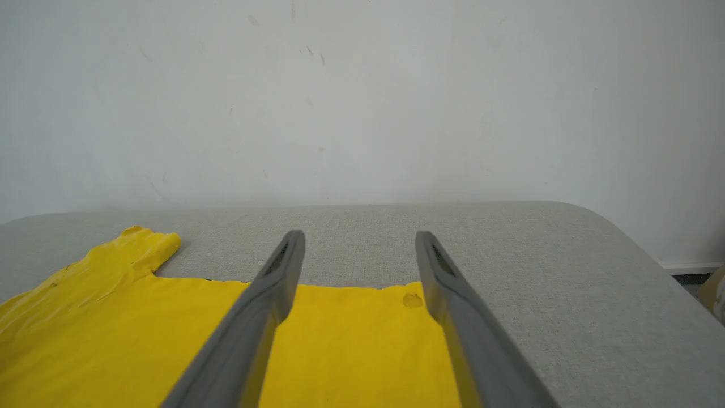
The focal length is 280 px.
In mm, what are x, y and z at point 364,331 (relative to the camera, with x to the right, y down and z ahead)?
(4, 110, 239)

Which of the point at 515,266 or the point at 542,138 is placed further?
the point at 542,138

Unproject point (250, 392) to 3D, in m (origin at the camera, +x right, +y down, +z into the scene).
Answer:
(-0.025, 0.044, 0.063)

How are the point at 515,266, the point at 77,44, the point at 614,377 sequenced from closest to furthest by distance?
the point at 614,377 → the point at 515,266 → the point at 77,44

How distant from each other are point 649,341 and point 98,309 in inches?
20.23

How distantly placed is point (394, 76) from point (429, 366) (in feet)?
1.313

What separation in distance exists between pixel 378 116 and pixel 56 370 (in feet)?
1.610

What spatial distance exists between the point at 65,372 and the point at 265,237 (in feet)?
0.716

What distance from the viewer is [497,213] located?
39.2 cm

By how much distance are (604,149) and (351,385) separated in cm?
57.1

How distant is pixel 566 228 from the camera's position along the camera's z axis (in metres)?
0.353

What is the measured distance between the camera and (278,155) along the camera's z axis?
1.783 ft

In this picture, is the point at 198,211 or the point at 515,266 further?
the point at 198,211

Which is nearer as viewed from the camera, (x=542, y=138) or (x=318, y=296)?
(x=318, y=296)

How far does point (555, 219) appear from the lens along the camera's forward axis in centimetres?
37.3

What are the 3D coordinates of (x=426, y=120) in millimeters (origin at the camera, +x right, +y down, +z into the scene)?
(115, -142, 483)

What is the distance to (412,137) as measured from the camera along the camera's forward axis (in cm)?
50.4

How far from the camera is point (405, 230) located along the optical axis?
36.3cm

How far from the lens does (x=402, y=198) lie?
58.0cm

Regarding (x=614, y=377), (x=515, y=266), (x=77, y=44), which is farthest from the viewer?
(x=77, y=44)

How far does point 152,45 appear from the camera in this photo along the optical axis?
435 mm

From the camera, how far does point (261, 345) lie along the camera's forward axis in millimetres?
70

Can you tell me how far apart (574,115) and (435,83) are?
0.792ft
